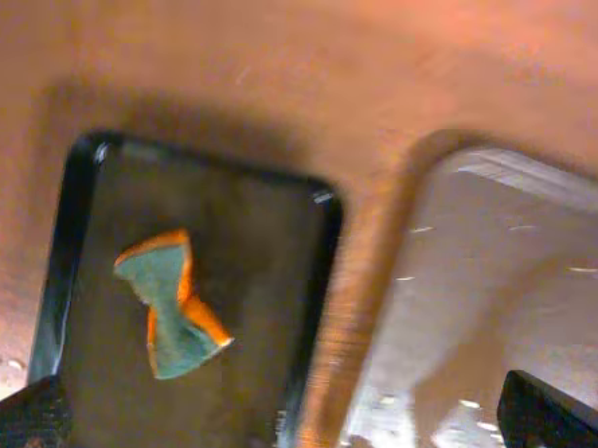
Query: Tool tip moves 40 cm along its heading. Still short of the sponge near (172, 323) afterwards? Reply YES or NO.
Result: NO.
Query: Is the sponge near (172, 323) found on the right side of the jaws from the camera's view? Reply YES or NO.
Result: NO.
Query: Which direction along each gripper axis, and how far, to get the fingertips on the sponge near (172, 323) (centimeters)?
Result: 7.9 cm left, then 11.0 cm down, then 17.5 cm forward.
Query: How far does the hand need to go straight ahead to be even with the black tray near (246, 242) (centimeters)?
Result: Around 22.8 cm.
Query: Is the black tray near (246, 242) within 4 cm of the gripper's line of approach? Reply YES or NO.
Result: NO.
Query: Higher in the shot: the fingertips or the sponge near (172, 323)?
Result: The sponge near (172, 323).
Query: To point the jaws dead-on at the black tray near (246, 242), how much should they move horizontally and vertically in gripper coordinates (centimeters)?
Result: 3.1 cm left, then 7.4 cm down.
